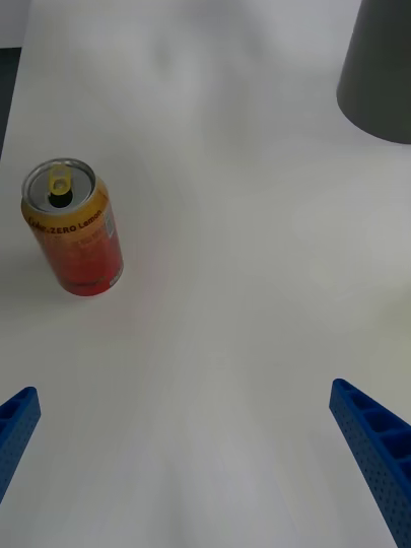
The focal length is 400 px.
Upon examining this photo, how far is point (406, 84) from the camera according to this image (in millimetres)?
453

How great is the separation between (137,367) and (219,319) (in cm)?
8.8

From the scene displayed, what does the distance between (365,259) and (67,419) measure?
0.327m

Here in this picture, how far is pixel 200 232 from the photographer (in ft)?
1.395

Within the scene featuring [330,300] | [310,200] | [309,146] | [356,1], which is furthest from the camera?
[356,1]

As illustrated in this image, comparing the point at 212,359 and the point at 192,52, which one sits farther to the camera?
the point at 192,52

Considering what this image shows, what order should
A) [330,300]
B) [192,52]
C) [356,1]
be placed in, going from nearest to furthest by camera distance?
[330,300]
[192,52]
[356,1]

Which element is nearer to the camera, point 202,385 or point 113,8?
point 202,385

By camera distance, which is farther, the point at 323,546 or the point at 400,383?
the point at 400,383

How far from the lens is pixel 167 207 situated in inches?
17.31

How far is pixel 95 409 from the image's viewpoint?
1.060 ft

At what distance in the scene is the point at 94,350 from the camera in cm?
34.9

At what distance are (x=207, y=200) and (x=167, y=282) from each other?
0.377ft

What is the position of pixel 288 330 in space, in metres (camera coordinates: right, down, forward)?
(0.077, 0.052, 0.375)

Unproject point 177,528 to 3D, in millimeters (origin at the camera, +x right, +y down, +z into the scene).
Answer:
(-21, 185, 285)

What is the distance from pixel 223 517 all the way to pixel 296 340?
15.9 cm

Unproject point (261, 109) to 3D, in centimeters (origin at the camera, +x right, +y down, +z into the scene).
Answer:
(7.4, -22.1, 53.9)

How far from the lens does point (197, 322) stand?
0.372m

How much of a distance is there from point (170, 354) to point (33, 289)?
0.483 feet

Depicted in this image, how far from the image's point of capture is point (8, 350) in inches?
13.49

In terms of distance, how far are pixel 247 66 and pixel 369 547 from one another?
23.15 inches

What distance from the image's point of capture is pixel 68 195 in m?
0.285

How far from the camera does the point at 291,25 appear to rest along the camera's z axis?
2.132 feet
